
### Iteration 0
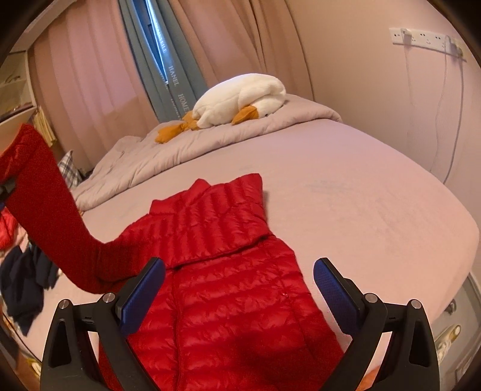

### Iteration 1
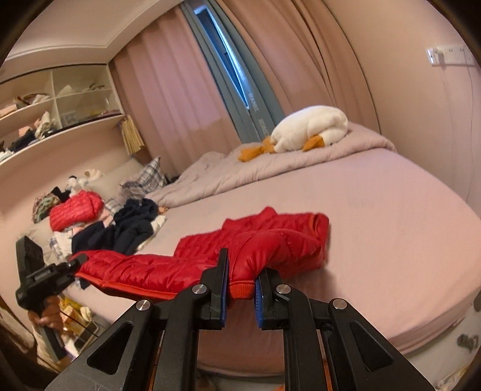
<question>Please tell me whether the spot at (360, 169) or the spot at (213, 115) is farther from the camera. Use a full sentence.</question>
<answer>Of the spot at (360, 169) and the spot at (213, 115), the one farther from the camera is the spot at (213, 115).</answer>
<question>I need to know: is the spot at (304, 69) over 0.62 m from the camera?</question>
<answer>Yes</answer>
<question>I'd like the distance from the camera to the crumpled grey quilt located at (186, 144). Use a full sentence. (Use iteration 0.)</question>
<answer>The depth of the crumpled grey quilt located at (186, 144) is 0.753 m.</answer>
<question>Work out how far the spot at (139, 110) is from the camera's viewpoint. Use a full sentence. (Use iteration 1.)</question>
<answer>The distance between the lens and the spot at (139, 110) is 1.603 m.</answer>
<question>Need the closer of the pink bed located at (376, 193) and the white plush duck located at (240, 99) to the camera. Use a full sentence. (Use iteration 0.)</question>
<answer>Comparing the pink bed located at (376, 193) with the white plush duck located at (240, 99), the nearer to the camera is the pink bed.</answer>
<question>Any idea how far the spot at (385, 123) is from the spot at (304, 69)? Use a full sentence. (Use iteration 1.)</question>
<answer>The spot at (385, 123) and the spot at (304, 69) are 0.817 m apart.</answer>
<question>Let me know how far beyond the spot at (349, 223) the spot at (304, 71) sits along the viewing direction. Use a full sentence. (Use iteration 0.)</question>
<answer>Taking the spot at (349, 223) as the reference, the spot at (304, 71) is farther away by 0.868 m.</answer>
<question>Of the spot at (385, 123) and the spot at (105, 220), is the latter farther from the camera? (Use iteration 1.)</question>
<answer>No</answer>
